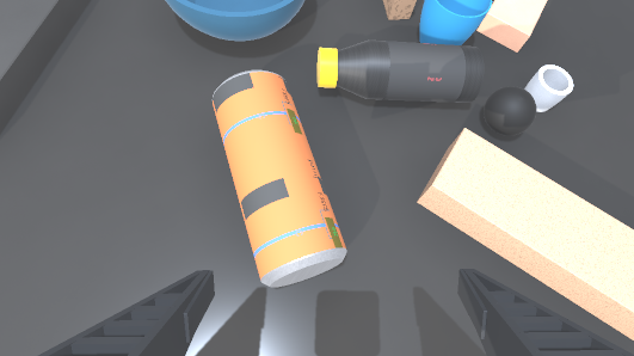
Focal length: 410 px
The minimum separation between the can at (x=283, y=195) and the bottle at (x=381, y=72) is 25 millimeters.
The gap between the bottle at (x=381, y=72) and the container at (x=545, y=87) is 56 millimeters.
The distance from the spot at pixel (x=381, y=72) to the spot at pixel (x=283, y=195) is 123 millimeters.
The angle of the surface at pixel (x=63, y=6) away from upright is 0 deg.
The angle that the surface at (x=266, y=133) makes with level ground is 2 deg.
